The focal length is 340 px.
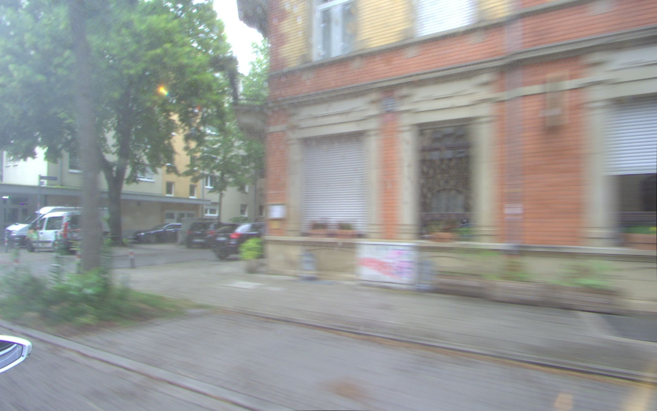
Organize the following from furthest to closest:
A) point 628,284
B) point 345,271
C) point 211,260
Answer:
1. point 211,260
2. point 345,271
3. point 628,284

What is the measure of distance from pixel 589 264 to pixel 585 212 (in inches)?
33.7

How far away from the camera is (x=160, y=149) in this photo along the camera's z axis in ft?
64.8

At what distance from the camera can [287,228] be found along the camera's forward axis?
27.8ft

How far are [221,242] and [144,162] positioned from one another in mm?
13824

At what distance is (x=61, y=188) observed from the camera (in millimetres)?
21755

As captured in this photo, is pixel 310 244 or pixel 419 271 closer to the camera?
pixel 419 271

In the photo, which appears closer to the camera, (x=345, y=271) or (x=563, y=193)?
(x=563, y=193)

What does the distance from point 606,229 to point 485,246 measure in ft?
6.08

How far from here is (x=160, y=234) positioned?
2471 cm

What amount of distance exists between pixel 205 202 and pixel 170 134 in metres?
14.4

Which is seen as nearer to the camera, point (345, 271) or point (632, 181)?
point (345, 271)

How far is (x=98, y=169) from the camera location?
5714mm

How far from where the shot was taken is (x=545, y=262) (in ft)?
19.6

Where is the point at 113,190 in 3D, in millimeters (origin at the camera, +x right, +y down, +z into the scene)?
(-11412, -1094, 17783)

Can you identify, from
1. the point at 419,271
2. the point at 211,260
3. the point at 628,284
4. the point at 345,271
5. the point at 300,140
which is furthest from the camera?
the point at 211,260

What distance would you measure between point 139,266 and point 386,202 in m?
8.92

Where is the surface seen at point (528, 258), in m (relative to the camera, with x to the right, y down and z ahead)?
(3.60, 0.82, 6.07)

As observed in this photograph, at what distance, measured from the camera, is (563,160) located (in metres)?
5.86

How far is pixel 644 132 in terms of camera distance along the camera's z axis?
18.2 feet

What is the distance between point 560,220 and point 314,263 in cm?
509

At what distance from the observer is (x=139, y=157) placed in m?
23.2

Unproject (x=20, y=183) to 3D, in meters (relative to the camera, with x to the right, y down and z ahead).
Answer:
(-22.04, -1.94, 24.00)
